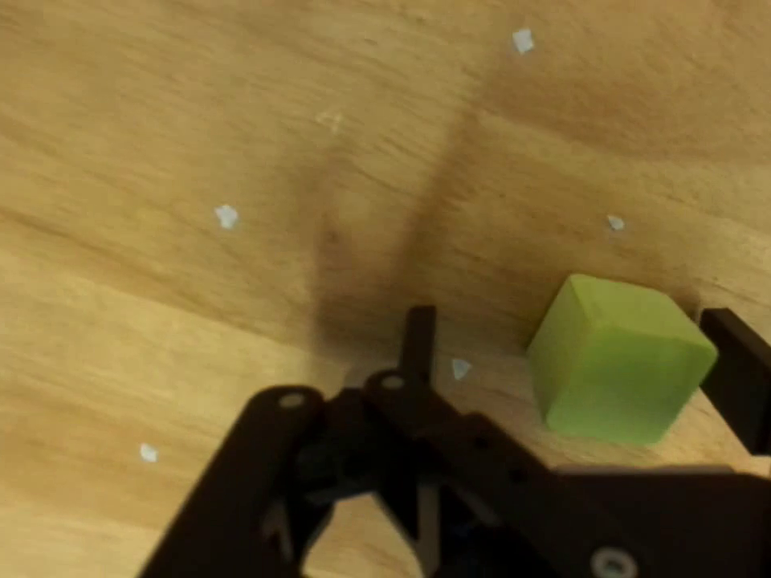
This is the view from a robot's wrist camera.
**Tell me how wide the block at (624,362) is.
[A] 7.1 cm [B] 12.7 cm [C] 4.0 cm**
[C] 4.0 cm

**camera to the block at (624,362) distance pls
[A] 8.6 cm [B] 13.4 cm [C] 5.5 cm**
[B] 13.4 cm

